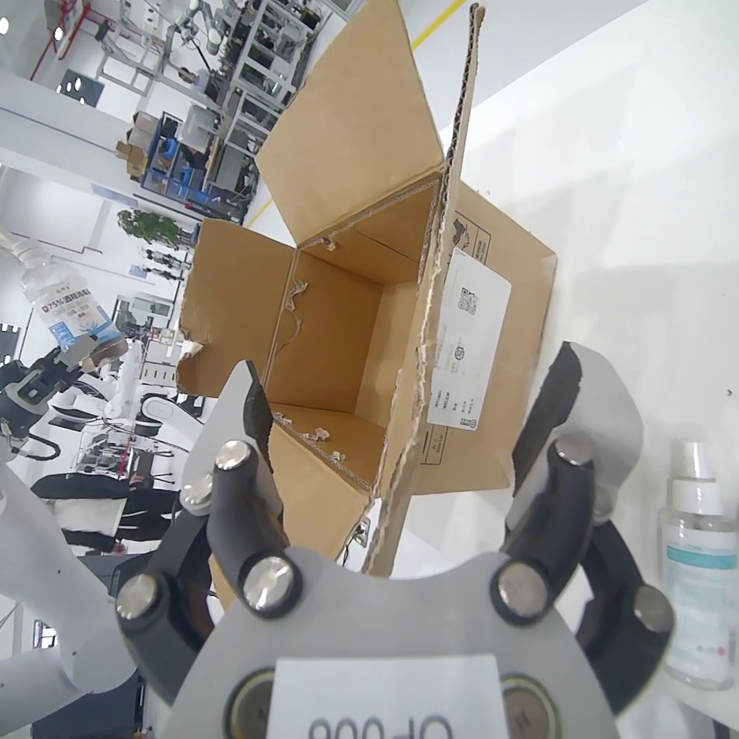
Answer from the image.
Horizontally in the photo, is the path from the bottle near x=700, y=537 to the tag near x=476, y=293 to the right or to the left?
Left.

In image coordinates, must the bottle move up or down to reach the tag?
Up.

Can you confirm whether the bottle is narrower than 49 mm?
Yes.

